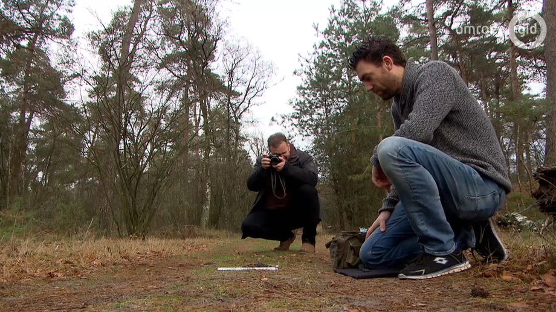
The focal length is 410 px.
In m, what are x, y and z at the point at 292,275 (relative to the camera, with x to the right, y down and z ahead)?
(0.09, 0.72, 2.49)

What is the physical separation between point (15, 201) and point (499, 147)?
1053 centimetres

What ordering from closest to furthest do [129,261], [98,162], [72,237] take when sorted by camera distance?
[129,261], [72,237], [98,162]

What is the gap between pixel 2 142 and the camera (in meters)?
11.1

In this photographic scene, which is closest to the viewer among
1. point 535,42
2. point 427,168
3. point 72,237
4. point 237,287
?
point 237,287

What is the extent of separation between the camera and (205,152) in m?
10.7

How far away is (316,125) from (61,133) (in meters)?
9.78

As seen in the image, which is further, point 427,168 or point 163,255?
point 163,255

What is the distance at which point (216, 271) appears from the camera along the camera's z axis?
2.71 meters

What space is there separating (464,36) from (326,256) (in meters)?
15.8

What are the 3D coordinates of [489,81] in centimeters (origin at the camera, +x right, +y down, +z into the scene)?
(1055, -374, 2078)

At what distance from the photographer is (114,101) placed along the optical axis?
6499 mm

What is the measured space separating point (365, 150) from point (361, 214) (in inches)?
95.6

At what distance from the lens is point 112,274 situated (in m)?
3.00

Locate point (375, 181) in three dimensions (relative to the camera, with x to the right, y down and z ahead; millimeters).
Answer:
(610, 159, 2591)

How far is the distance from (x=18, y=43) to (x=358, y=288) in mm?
8515

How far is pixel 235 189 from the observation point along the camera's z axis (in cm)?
1192

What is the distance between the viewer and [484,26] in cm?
1492

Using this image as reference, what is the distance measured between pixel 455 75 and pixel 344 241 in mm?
1366

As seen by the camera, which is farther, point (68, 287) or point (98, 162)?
point (98, 162)

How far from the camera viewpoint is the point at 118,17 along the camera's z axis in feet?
23.6

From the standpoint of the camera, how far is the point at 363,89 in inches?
630

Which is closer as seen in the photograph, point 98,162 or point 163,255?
point 163,255
